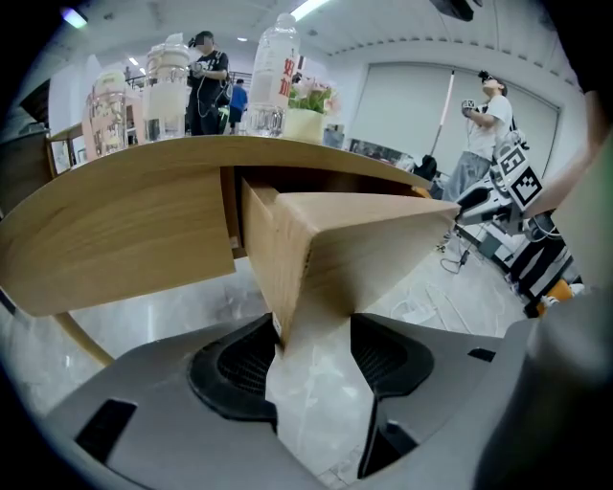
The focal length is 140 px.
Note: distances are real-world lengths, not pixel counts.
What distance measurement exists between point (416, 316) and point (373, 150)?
300.5 cm

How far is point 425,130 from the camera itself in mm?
1596

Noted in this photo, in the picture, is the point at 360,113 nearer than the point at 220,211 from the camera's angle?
No

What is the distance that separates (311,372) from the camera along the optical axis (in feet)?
1.000

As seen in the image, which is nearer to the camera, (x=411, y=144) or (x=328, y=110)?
(x=328, y=110)

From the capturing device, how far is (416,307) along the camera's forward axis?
51.3cm

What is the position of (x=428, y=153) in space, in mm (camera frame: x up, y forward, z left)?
(1458, 1726, -1941)

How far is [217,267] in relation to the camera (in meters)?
0.133

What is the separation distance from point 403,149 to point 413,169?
54.2 centimetres

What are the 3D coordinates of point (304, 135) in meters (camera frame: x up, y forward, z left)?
(0.252, 0.292, 0.011)

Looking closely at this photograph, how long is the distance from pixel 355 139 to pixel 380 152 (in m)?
0.631

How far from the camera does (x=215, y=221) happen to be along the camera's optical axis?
0.107 metres

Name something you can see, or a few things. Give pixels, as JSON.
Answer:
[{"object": "clear bottle", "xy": [277, 68]}, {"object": "coffee table", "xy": [124, 239]}]

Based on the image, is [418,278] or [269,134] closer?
[269,134]

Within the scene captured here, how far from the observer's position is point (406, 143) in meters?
1.924

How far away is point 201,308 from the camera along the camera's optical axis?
0.366 m

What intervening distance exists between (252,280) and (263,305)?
0.103 metres

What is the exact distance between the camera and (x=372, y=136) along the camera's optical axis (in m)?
2.313
